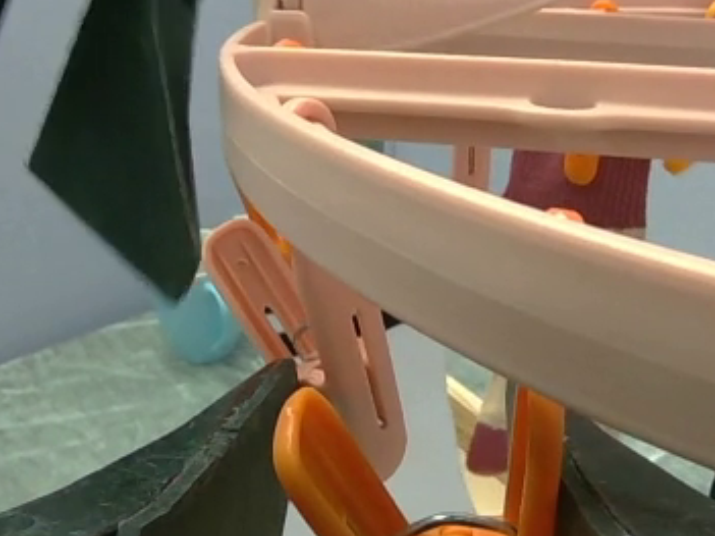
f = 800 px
From the viewpoint, the point at [233, 104] is farther than the point at [168, 475] by approximately 0.035 meters.
A straight line from the point at [115, 424] to the point at [624, 314] would be 0.673 meters long.
From the look of it, the point at [638, 424] is 0.077 meters from the camera.
Comparing the point at [624, 314] and the point at [308, 98], the smaller distance from the camera belongs to the point at [624, 314].
